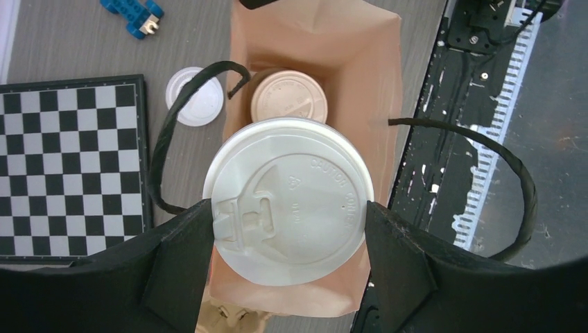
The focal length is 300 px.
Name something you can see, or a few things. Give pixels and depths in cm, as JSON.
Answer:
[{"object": "white-lidded kraft-paper coffee cup", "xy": [288, 184], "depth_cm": 14.3}]

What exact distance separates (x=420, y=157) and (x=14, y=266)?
720 millimetres

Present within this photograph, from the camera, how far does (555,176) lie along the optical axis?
0.43m

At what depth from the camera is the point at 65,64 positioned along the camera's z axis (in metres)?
0.52

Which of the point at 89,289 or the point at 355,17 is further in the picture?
the point at 355,17

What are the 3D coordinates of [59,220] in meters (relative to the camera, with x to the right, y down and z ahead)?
(-0.406, 0.091, 0.513)

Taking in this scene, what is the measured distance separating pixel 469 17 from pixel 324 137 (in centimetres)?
42.6

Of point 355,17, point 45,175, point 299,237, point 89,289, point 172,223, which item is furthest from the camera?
point 45,175

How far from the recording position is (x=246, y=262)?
0.15m

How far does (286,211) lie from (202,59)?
421 millimetres

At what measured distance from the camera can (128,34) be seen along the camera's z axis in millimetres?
501

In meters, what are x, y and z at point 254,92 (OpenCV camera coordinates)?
(-0.045, -0.086, 0.342)

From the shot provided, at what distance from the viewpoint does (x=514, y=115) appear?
43.1cm

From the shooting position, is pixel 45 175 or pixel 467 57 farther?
pixel 45 175

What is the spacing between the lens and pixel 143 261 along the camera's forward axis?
0.08 m

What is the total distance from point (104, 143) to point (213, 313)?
327mm

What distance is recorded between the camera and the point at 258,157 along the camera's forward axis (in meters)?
0.14

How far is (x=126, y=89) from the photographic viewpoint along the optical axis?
485 millimetres
